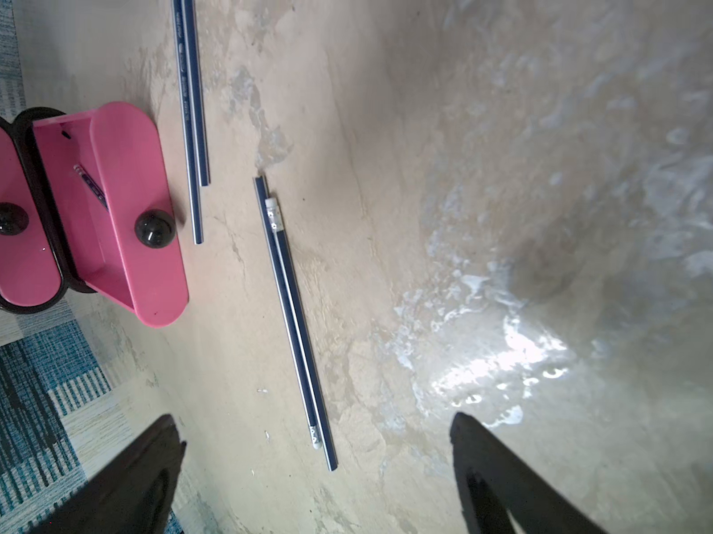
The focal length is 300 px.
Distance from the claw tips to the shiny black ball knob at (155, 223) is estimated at 8.5 in.
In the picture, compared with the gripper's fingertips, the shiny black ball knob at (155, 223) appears higher.
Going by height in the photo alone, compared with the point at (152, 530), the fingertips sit higher.
